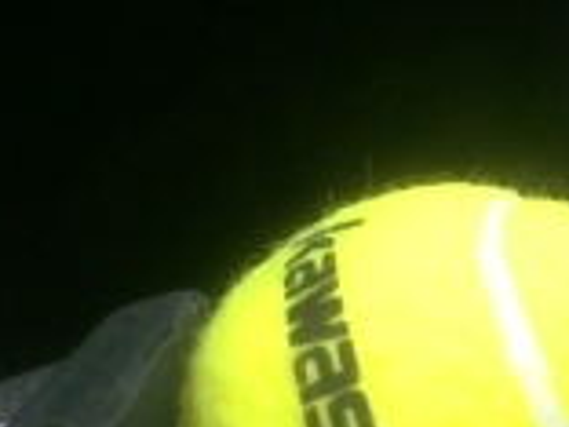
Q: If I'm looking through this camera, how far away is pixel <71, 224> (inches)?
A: Roughly 39.0 inches.
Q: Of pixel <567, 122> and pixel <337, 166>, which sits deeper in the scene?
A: Pixel <567, 122>.
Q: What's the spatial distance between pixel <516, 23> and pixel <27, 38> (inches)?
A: Roughly 28.0 inches.
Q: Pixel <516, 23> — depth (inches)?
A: Roughly 47.7 inches.
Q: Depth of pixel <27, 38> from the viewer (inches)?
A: Roughly 34.8 inches.
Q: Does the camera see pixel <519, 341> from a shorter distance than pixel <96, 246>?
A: Yes.
